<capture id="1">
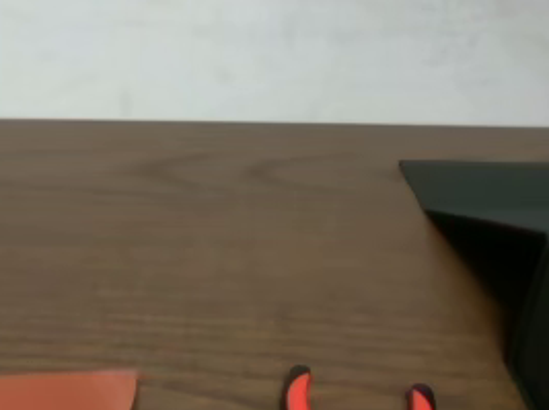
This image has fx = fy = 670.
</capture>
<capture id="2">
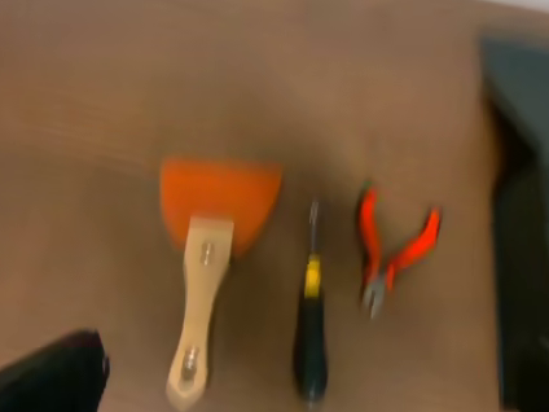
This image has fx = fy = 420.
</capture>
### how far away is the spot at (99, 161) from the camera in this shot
approximately 0.378 meters

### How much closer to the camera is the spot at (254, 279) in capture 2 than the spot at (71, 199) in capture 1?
0.159 meters

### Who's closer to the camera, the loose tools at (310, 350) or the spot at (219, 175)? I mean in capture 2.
the loose tools at (310, 350)

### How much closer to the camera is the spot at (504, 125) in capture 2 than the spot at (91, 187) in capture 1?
0.091 meters

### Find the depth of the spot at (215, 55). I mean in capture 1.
approximately 0.638 meters

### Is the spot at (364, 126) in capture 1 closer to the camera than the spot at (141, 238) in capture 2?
nope

